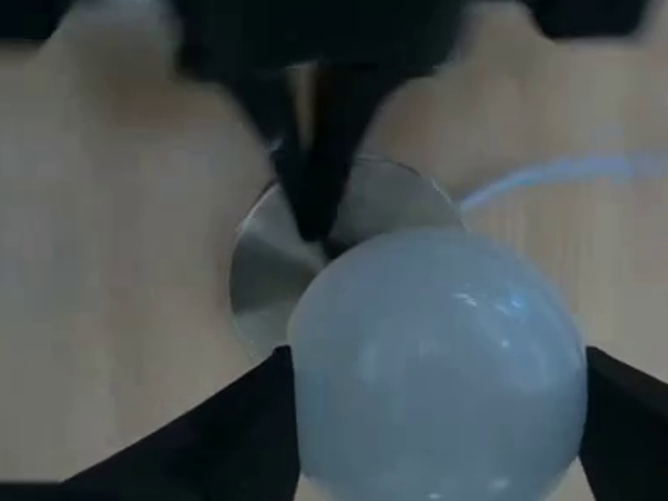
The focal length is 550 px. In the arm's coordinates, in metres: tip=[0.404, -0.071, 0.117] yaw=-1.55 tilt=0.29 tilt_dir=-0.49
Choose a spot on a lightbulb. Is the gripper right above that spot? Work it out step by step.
Lightbulb: at (433, 387)
Where the gripper would land: (437, 360)
Offset right in the image ≈ -0.006 m
Offset up in the image ≈ 0.001 m
Image right, in the arm's axes = (cos(yaw), sin(yaw)) = (cos(-1.55), sin(-1.55)) = (0.021, -1.000)
Image up, in the arm's axes = (-sin(yaw), cos(yaw)) = (1.000, 0.021)
Move = offset right × image right + offset up × image up = -0.006 × (0.021, -1.000) + 0.001 × (1.000, 0.021) = (0.001, 0.006) m
Goal = tip + move = (0.404, -0.071) + (0.001, 0.006) = (0.405, -0.065) m
Length of the move = √(0.001² + 0.006²) = 0.006 m
Lined up (within 0.02 m)? 0.006 < 0.02, so yes
